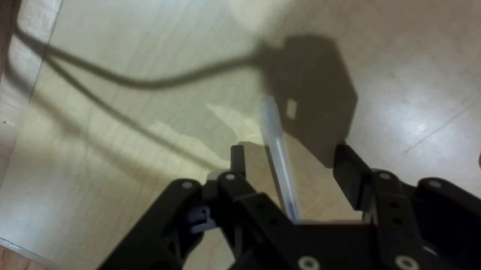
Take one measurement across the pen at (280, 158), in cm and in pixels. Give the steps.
Real span ≈ 1.2 cm
Opposite edges: (269, 161), (288, 157)
Span in the image = √((288 − 269)² + (161 − 157)²) = 19 px
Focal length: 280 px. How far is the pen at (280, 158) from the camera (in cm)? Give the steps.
Depth = focal length × real span ÷ span in the image = 280 × 1.2 ÷ 19 = 17.7 cm
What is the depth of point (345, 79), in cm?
15.2
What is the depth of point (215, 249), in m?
0.218
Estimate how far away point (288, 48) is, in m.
0.148
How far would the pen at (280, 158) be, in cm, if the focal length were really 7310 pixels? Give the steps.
Depth = focal length × real span ÷ span in the image = 7310 × 1.2 ÷ 19 = 461.7 cm
